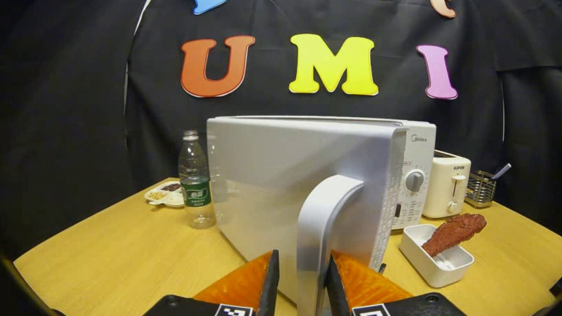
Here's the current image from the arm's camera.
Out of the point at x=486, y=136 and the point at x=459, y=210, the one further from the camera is the point at x=486, y=136.
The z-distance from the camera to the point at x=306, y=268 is 11.5 cm.
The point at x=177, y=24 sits 70.9 cm from the camera.
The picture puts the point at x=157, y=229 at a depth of 38.3 cm.
